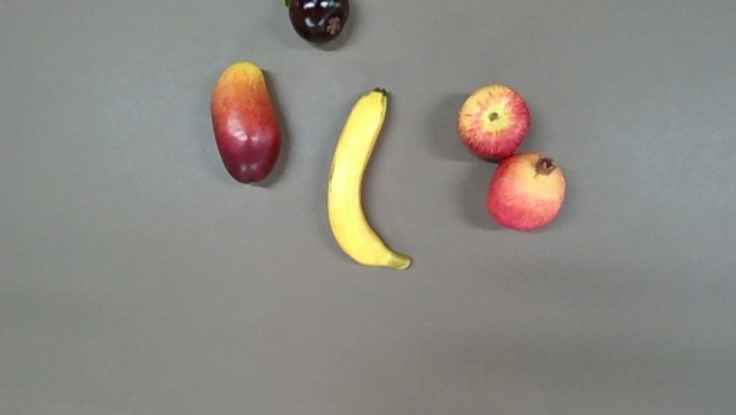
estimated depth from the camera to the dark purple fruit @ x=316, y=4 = 20.8 in.
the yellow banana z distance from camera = 22.9 in.
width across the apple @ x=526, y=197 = 2.9 in.
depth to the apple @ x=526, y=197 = 20.8 in.
